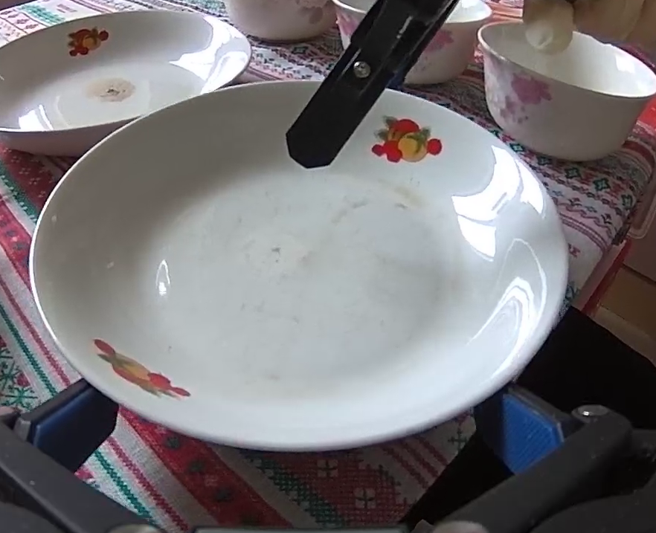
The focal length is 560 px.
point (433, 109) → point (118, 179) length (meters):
0.130
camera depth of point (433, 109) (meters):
0.223
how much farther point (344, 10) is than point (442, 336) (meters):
0.142
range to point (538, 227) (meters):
0.176
